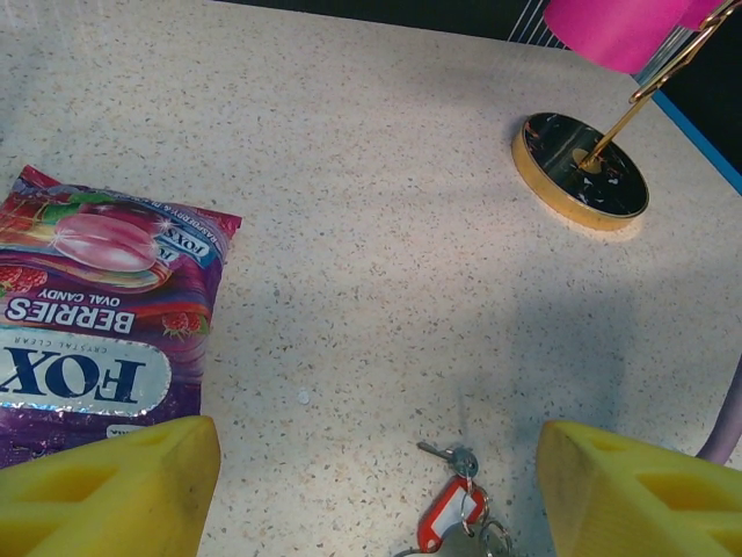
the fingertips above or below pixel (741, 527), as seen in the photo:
above
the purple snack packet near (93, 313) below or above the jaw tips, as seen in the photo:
above
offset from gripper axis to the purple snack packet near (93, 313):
14 centimetres to the left, then 4 centimetres down
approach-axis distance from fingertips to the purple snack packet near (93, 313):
12 centimetres
